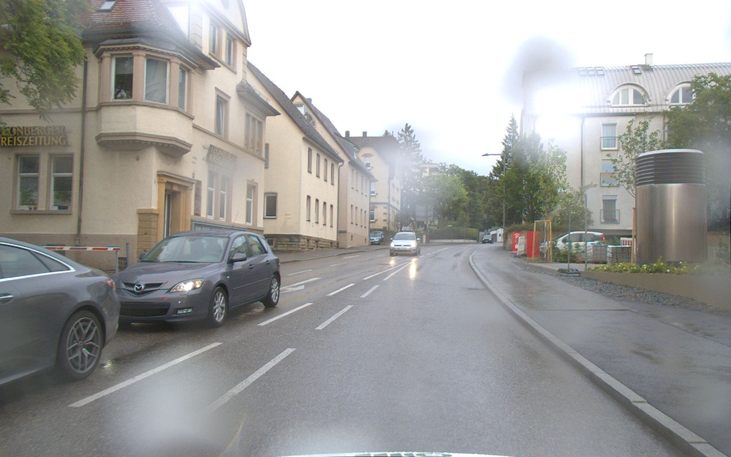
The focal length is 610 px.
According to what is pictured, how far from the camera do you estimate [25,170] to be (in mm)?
23143

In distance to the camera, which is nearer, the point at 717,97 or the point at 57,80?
the point at 57,80

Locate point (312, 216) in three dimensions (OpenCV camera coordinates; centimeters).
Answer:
(-397, -53, 4162)

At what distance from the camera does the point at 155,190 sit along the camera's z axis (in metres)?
21.8

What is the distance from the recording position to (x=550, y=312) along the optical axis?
1119cm

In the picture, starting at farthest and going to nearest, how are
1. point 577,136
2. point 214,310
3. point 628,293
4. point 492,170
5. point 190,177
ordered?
point 492,170, point 577,136, point 190,177, point 628,293, point 214,310

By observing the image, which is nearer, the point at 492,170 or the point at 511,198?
the point at 511,198

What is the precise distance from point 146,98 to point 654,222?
1690cm

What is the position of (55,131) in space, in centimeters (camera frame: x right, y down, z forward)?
(-1123, -317, 2182)

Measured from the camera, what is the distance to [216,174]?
2707cm

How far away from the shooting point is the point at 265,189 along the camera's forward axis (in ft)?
107

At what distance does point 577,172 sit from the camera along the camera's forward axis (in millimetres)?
50142

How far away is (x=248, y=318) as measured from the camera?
10.3m

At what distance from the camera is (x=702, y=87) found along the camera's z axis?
44931 mm

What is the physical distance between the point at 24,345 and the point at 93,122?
745 inches

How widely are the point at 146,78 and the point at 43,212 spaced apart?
6001 mm

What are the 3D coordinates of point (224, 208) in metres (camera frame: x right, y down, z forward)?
(-6.76, -0.69, 28.31)

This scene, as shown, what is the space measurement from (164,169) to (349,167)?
31.0 metres

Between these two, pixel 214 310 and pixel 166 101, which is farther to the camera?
pixel 166 101

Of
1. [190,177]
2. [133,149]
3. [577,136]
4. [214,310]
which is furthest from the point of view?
[577,136]

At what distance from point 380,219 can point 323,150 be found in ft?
102

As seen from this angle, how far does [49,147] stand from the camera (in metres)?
22.4

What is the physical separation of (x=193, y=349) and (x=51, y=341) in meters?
2.23
